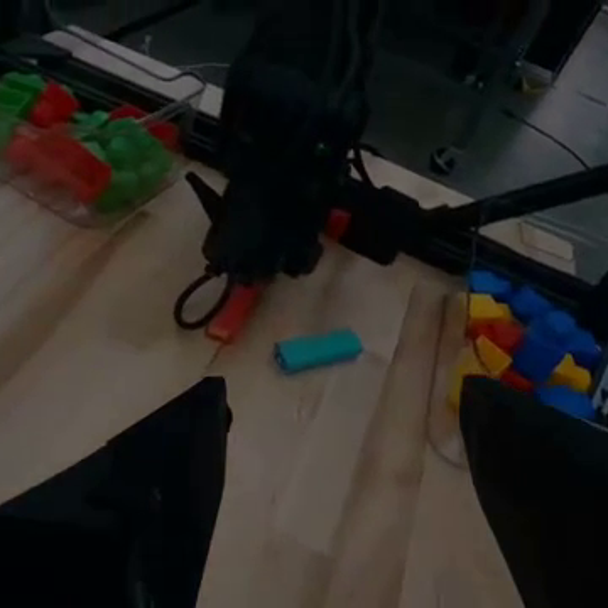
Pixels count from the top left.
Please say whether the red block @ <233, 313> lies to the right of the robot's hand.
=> No
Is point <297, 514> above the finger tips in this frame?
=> No.
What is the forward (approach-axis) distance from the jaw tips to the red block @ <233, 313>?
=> 0.337 m.
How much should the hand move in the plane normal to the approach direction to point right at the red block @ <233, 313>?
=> Left: 0.068 m, down: 0.106 m.
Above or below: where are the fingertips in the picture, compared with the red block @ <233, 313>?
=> Below.
